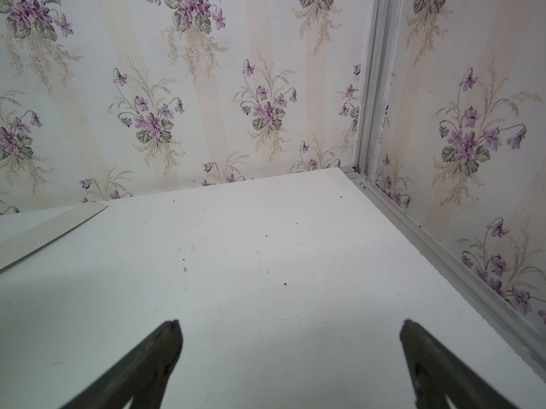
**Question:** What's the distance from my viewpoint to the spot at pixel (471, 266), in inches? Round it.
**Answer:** 13 in

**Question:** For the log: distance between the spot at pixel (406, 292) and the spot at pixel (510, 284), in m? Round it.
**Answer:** 0.15 m

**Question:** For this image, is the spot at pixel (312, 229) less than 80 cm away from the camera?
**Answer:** yes

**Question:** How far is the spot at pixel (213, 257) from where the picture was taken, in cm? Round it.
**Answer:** 31 cm

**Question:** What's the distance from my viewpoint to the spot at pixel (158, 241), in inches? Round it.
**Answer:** 13 in

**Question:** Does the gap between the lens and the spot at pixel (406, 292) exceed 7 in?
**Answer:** yes

